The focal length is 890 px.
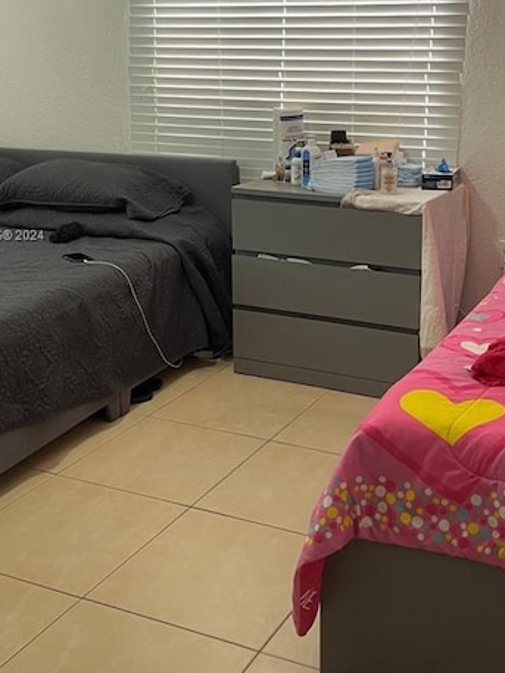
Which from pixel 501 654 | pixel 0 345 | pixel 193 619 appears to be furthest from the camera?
pixel 0 345

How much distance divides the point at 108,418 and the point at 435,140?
1.58 metres

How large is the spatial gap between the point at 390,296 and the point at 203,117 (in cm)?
125

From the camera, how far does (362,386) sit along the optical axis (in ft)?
10.7

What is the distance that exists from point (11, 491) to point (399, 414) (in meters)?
1.42

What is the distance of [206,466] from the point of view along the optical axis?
9.19 ft

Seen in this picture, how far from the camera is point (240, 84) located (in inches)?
144

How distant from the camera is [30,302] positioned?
2757 mm

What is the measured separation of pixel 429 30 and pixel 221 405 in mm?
1586

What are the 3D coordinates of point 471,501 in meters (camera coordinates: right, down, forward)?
(0.40, 0.30, 1.65)

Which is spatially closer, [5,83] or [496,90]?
[496,90]

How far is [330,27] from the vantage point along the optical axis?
11.2ft

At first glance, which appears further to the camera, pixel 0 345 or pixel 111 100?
pixel 111 100

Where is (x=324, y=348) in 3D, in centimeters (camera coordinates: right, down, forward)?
(27, 4, 331)

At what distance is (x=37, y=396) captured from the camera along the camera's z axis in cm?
272

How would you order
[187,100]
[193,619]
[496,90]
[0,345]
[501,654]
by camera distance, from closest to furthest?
[501,654], [193,619], [0,345], [496,90], [187,100]

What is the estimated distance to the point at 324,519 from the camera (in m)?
1.77

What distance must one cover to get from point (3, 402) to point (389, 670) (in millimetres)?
1329

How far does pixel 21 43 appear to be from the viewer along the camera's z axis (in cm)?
408

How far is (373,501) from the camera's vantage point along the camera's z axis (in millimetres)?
1735

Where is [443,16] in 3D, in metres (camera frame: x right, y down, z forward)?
(0.71, -1.19, 3.18)

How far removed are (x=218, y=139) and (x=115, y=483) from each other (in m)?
1.67
